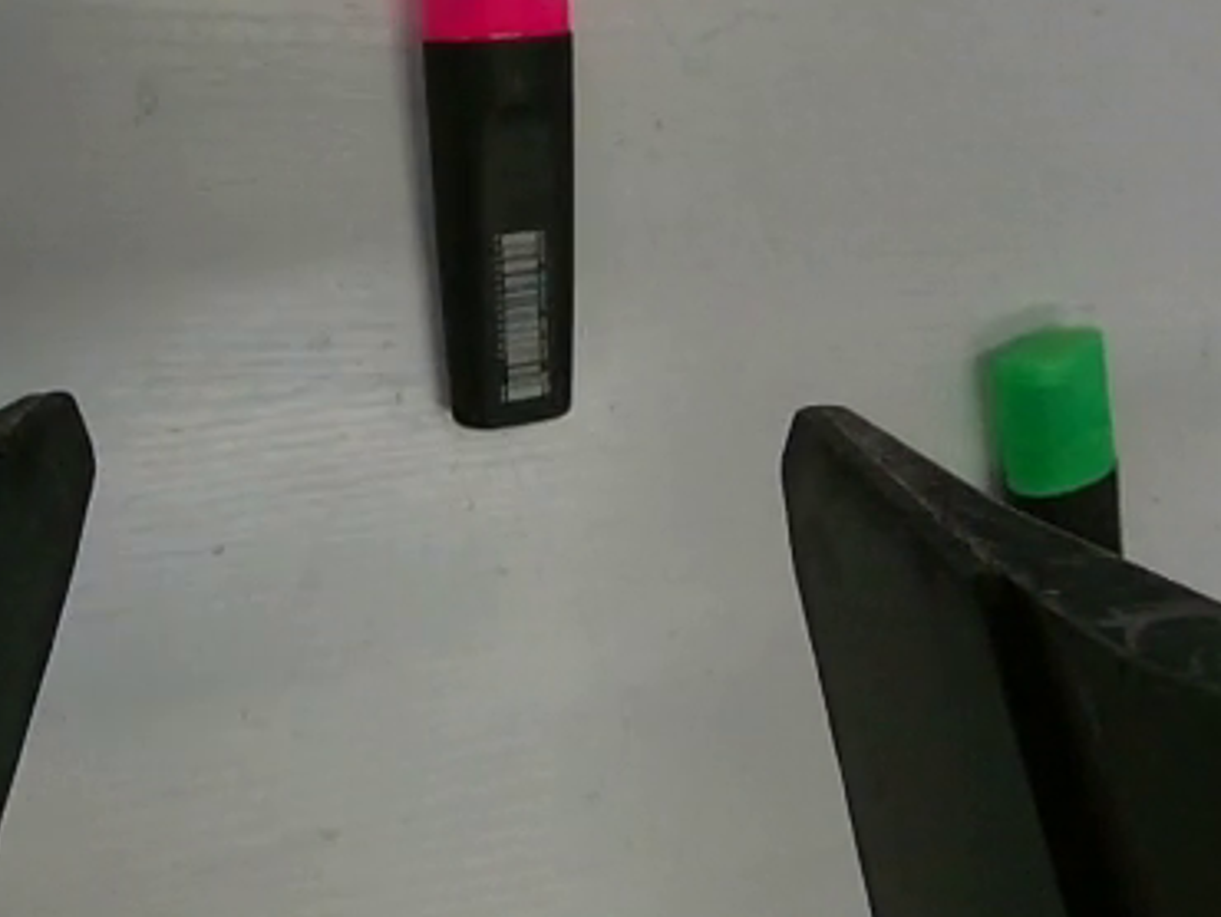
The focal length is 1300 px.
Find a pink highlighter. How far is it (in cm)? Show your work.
Pixel: (496, 51)
Edge pixels: (429, 140), (571, 134)
Size in the image = √((571 - 429)² + (140 - 134)²) = 142 px
Real size ≈ 2.6 cm
Depth = focal length · real size / size in the image = 1300 · 2.6 / 142 = 23.8 cm
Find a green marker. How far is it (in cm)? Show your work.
Pixel: (1047, 380)
Edge pixels: (997, 450), (1115, 436)
Size in the image = √((1115 - 997)² + (450 - 436)²) = 119 px
Real size ≈ 2.7 cm
Depth = focal length · real size / size in the image = 1300 · 2.7 / 119 = 29.5 cm
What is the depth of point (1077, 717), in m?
0.077
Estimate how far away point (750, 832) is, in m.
0.298
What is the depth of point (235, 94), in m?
0.229
